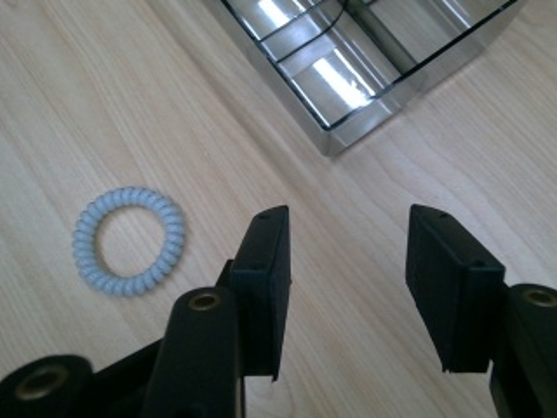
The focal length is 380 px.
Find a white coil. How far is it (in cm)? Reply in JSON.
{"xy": [114, 284], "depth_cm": 17.8}
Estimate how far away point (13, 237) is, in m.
0.184
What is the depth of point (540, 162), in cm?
19.9
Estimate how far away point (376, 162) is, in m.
0.197
